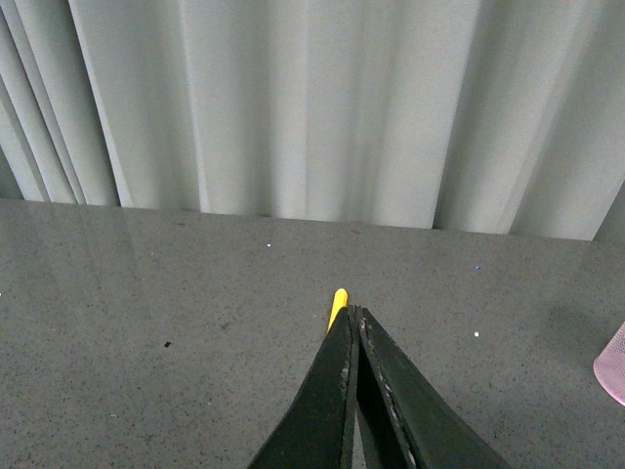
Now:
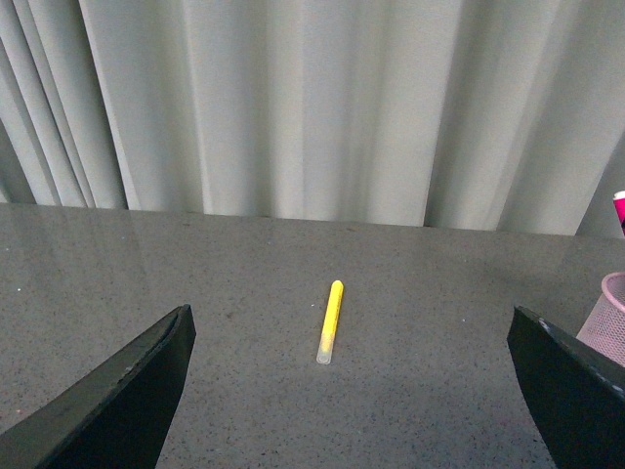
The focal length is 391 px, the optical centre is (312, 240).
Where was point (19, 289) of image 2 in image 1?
[0, 294]
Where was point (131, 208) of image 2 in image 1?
[123, 205]
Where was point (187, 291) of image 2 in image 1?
[179, 298]
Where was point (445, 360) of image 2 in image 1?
[458, 380]
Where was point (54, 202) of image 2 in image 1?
[42, 198]
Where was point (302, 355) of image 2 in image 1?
[302, 373]
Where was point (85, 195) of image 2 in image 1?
[75, 191]
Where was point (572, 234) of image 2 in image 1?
[590, 238]
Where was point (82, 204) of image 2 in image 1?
[71, 200]
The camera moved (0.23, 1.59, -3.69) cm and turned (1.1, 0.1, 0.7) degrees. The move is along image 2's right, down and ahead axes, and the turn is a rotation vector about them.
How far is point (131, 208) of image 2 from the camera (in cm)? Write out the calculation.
Same point in image 1: (123, 205)
Lens distortion: small
With the camera's turn undone = (123, 205) rotated by (-1.1, -0.1, -0.7) degrees = (122, 215)
Parallax in x = 122 - 131 = -9 px, too small to triangulate
Depth by eye ≈ 70.6 cm
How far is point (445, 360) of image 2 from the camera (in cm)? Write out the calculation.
Same point in image 1: (458, 380)
Lens distortion: small
With the camera's turn undone = (458, 380) rotated by (-1.1, -0.1, -0.7) degrees = (460, 387)
Parallax in y = 387 - 360 = 27 px
Pixels from centre = 387 - 240 = 147 px
Depth = (focal length · move down - pixels from centre · move ahead) / parallax = (391 · 1.59 - 147 · (-3.69)) / 27 = (621.69 - (-542.43)) / 27 = 1164.12 / 27 = 43.1 cm
